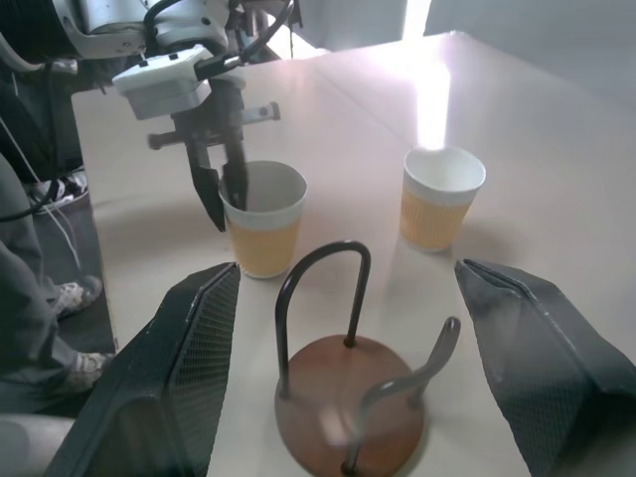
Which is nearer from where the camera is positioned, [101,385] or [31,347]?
[101,385]

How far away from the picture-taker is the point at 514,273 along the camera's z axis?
0.083 m

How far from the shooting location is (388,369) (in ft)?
0.989

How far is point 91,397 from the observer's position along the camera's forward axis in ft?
0.191

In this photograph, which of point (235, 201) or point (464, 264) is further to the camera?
point (235, 201)

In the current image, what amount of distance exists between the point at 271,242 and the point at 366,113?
14.03 inches

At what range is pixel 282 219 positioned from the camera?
305 mm

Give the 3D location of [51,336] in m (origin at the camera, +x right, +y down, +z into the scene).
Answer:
(-0.576, 0.215, 0.851)

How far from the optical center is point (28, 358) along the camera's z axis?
0.825m

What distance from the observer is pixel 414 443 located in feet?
0.868

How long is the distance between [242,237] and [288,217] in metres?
0.044

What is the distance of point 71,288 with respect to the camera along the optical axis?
1126 millimetres

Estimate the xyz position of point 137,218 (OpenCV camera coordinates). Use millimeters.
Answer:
(-187, -22, 417)

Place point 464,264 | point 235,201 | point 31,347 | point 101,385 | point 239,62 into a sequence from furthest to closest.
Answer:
point 31,347 > point 235,201 > point 239,62 > point 464,264 > point 101,385

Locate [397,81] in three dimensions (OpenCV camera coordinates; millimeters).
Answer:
(147, -274, 683)

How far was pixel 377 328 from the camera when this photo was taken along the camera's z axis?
12.95 inches

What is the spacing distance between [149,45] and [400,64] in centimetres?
58.0

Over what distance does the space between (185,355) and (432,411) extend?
0.872 ft

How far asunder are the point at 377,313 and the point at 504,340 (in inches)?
10.44

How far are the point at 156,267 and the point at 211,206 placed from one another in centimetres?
10.3

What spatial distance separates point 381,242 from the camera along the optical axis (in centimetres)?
39.9

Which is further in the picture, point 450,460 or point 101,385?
point 450,460

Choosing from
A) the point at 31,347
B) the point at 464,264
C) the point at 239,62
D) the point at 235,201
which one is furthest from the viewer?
the point at 31,347
